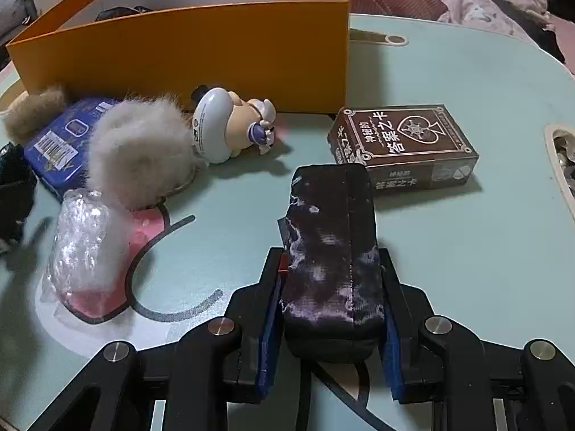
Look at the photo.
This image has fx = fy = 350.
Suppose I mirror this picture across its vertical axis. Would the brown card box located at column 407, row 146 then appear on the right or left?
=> left
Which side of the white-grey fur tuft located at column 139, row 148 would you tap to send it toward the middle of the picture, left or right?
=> left
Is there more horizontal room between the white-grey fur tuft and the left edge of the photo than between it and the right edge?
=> no
